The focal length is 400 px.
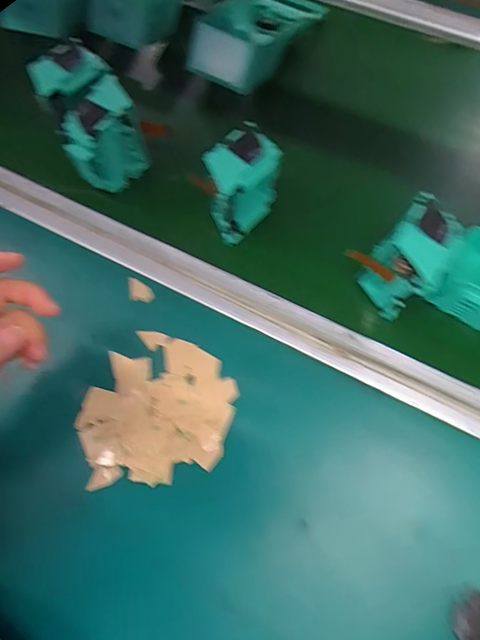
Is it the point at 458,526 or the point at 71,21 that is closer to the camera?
the point at 458,526

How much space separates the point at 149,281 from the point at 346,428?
0.212m

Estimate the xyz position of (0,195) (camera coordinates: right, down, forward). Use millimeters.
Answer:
(-242, -126, 404)

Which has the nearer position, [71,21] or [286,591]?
[286,591]

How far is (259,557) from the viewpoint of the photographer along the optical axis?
0.954ft

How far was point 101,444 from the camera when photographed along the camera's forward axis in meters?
0.313

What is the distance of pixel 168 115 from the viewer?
0.467 metres

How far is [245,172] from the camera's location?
324 mm

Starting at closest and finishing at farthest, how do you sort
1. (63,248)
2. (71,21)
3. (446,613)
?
(446,613) → (63,248) → (71,21)

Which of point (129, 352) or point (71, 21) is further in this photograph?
point (71, 21)

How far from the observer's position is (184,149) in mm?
416

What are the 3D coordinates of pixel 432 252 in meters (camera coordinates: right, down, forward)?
(0.141, -0.049, 0.293)

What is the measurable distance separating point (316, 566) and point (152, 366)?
0.633 feet

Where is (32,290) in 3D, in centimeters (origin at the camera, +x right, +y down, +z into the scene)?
(-14.0, -2.0, 27.0)

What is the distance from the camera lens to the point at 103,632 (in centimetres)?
27.4

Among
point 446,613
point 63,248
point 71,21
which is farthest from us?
point 71,21

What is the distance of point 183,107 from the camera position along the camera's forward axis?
0.466m

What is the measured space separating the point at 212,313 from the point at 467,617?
0.934 ft

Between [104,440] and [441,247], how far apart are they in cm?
29.7

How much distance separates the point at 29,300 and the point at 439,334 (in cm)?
33.9

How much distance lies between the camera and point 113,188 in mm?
401

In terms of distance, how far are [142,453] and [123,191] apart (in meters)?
0.257

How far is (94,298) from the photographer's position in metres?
0.367
